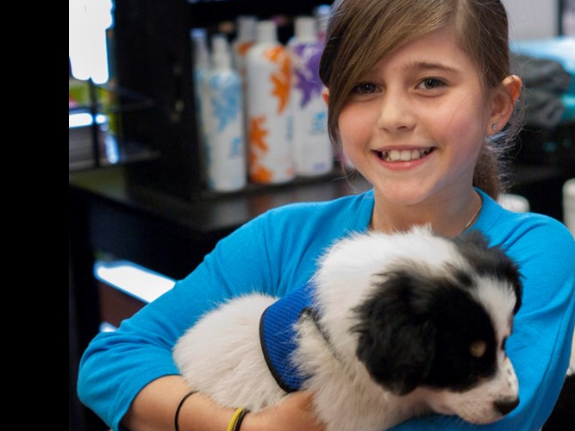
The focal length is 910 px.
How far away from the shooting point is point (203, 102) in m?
2.32

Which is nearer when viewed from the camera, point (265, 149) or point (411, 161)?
point (411, 161)

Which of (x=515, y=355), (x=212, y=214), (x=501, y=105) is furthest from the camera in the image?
(x=212, y=214)

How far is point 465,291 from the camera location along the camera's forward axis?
102cm

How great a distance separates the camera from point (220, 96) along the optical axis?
7.54ft

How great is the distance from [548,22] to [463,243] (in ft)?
7.57

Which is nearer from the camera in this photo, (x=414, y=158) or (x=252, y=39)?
(x=414, y=158)

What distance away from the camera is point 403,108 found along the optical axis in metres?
1.21

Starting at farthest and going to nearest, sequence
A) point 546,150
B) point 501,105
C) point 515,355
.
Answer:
point 546,150
point 501,105
point 515,355

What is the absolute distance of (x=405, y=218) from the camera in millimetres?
1329

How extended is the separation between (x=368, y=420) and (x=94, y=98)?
1.46 m

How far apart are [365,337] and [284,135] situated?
58.6 inches

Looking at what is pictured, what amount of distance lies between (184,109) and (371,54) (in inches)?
45.1

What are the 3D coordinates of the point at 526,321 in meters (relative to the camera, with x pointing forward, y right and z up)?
(1.12, 0.30, -0.13)

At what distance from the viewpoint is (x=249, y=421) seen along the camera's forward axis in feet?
3.76

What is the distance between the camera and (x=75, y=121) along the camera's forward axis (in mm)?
2395

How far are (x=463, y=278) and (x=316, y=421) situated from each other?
26 centimetres

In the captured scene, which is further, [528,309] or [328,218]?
[328,218]

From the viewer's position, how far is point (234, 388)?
1.21m

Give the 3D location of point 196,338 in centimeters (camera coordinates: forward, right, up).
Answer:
(130, -13, -17)

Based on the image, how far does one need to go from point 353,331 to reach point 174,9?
144 centimetres

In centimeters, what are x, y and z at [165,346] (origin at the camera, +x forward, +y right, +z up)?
(133, -18, -19)

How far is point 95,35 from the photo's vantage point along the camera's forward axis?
8.32ft
